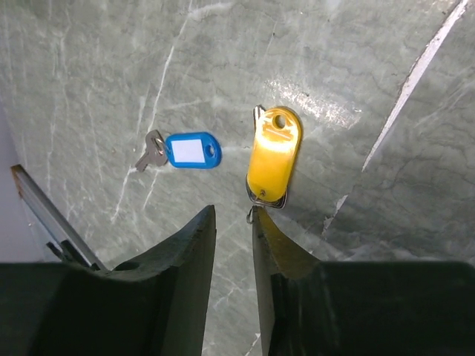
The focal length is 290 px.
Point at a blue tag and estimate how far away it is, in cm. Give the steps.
Position in the image: (197, 150)
Edges: (192, 132), (194, 167)
Apparent span = sqrt((194 - 192)^2 + (167 - 132)^2) = 35 px
Actual span: about 2.2 cm
Depth = focal length * actual span / apparent span = 290 * 2.2 / 35 = 18.2 cm
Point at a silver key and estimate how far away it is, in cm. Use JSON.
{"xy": [154, 156], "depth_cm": 21.3}
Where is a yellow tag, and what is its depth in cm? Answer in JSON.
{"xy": [277, 136], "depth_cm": 13.3}
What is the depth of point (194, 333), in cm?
9.3
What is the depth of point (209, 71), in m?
0.153
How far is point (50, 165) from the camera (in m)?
0.400
